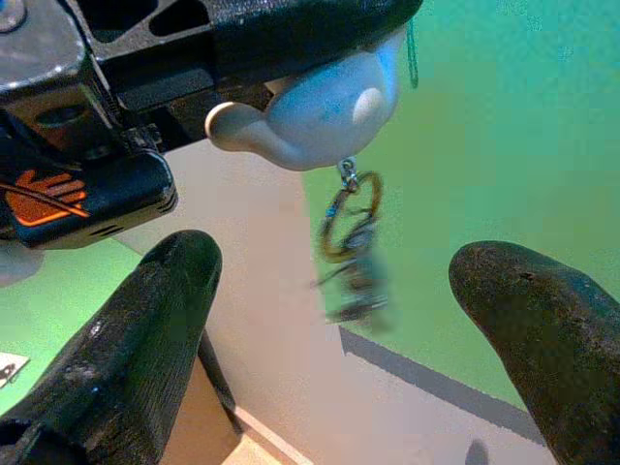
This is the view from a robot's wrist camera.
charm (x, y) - [316, 111]
